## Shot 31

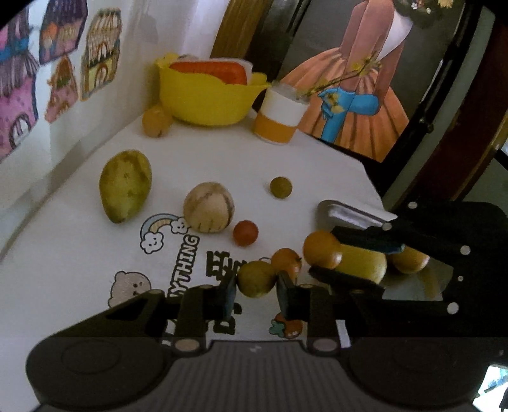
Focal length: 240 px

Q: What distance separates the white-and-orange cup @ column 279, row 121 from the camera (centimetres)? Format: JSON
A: {"answer_cm": 39.2}
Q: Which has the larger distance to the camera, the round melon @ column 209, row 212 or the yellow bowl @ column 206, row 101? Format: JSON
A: {"answer": "yellow bowl"}
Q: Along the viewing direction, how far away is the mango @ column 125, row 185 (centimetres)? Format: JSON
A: {"answer_cm": 17.4}
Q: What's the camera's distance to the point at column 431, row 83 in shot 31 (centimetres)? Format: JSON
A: {"answer_cm": 65.3}
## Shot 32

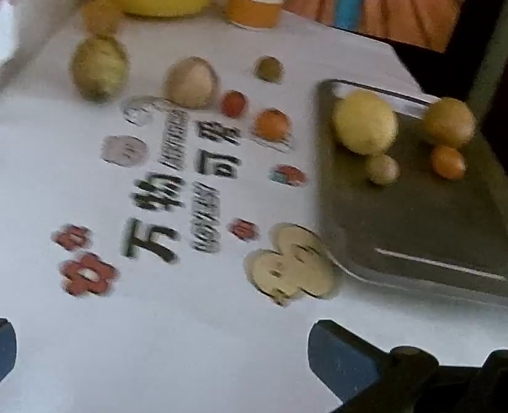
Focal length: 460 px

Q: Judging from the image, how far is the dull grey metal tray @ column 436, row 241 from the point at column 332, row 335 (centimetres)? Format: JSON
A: {"answer_cm": 24.7}
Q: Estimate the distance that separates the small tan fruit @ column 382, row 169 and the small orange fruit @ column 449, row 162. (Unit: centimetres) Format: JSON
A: {"answer_cm": 8.7}
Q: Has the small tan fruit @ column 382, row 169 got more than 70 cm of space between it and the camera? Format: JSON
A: {"answer": false}
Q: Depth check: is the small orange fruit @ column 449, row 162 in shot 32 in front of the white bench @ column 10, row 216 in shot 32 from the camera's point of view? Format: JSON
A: {"answer": false}
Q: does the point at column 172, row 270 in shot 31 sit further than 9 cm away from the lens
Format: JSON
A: {"answer": true}
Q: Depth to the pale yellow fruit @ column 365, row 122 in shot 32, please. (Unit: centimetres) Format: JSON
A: {"answer_cm": 38.5}
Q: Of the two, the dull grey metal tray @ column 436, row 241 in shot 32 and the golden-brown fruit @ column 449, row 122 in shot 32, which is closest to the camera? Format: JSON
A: {"answer": "dull grey metal tray"}
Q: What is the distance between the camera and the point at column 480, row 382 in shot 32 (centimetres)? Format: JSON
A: {"answer_cm": 8.4}
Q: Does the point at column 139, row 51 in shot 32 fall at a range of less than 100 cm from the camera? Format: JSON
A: {"answer": true}
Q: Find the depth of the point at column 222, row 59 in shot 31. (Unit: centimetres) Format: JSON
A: {"answer_cm": 32.2}
